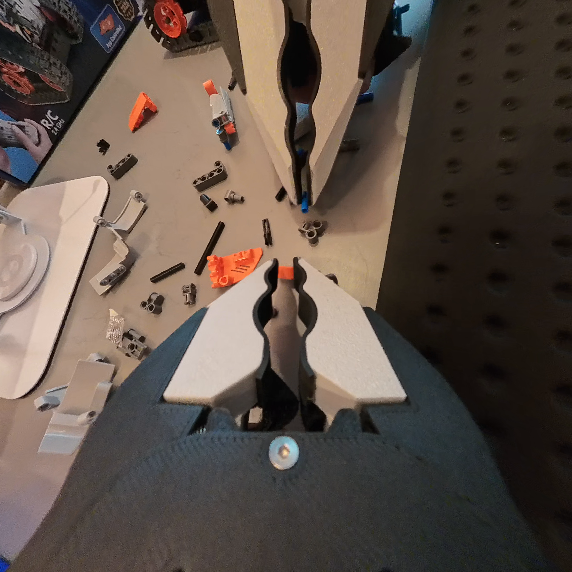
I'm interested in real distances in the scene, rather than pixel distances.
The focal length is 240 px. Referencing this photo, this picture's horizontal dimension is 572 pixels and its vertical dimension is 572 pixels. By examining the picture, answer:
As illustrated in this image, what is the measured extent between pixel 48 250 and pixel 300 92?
28.0cm

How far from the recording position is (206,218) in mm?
205

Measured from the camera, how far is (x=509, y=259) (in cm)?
11.3

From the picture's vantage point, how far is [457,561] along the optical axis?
37 millimetres

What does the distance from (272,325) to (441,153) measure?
145 millimetres

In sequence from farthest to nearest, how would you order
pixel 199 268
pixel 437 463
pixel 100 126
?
1. pixel 100 126
2. pixel 199 268
3. pixel 437 463

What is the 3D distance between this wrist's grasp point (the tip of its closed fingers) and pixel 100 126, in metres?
0.335

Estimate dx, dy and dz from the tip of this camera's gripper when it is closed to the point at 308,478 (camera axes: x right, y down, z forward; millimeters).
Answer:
(4, 52, -106)

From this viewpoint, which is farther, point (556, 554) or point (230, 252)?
point (230, 252)

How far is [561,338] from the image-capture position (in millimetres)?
100

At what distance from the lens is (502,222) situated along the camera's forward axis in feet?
0.391

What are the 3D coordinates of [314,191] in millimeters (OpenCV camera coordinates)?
(18, -58, 147)

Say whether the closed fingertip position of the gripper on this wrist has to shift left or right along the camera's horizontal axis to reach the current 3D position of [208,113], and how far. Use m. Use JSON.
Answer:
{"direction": "left", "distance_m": 0.080}

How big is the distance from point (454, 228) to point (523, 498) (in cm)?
11.4

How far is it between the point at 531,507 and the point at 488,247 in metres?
0.105

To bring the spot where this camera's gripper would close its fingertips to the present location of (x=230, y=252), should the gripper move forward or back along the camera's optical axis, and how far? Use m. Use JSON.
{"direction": "forward", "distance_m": 0.036}

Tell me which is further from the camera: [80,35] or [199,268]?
[80,35]

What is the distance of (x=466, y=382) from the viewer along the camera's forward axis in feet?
0.341

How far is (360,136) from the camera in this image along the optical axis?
0.608 ft

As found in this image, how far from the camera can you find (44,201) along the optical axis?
27.9 cm

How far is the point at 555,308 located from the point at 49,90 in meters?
0.521

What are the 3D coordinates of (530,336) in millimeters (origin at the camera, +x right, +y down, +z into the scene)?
(104, 22, 102)

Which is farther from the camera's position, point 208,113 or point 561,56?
point 208,113

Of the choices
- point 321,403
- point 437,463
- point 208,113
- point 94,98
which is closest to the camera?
point 437,463

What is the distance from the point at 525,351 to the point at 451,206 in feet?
0.252

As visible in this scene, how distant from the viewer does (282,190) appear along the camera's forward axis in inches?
7.29

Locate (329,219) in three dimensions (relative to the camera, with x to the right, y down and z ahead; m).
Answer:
(0.031, -0.047, 0.171)
